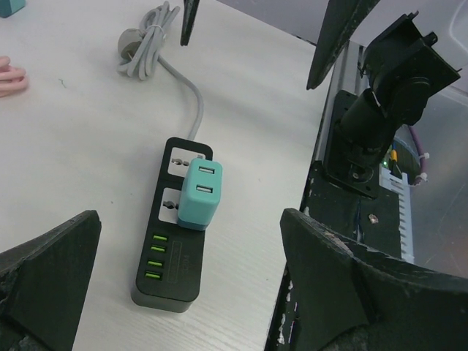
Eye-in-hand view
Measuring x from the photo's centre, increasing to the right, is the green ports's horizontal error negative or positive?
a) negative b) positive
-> a
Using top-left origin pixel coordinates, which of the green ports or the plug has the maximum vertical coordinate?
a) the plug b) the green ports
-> b
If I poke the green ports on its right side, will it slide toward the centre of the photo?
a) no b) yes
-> a
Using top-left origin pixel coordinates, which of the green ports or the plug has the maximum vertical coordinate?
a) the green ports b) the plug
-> a
